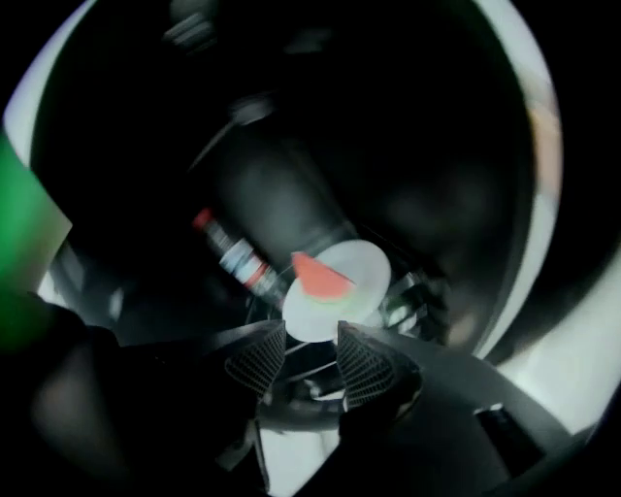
Input: How long would a straight line from the point at (289, 146) to the bottle at (237, 254) be in centimetres? Roughly is fine. Just the number.
Output: 24
Input: How long would a straight line from the point at (265, 290) to the point at (296, 219) be in centimetres? Roughly is fine. Just the number.
Output: 17
Input: How long would a straight line from the point at (288, 277) to the point at (386, 322) be in centimetres? Roughly is fine. Just the number.
Output: 24
Input: How long would a straight line from the point at (292, 202) to the point at (284, 175) be in centimetres? Roughly is fine. Just the number.
Output: 6
